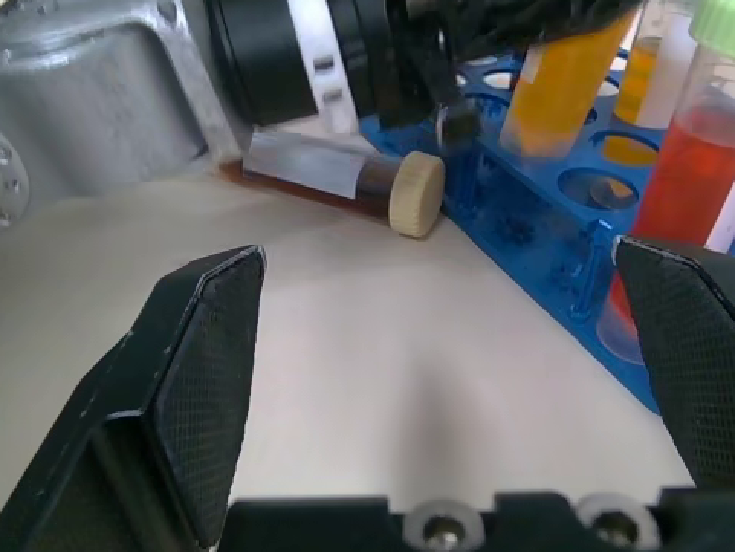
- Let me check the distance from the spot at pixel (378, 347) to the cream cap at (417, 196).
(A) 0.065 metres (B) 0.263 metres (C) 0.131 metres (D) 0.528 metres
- (A)
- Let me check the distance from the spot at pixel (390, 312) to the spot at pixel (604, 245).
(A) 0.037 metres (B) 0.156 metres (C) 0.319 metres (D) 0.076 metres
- (D)
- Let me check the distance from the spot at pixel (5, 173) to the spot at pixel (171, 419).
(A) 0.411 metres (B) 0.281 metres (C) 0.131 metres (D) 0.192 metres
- (C)
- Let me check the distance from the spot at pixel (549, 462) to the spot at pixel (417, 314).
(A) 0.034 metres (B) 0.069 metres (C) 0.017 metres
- (B)
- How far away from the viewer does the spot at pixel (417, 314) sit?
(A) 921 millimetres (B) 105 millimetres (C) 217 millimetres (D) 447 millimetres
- (C)
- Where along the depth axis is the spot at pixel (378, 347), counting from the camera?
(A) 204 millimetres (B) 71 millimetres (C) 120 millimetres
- (A)
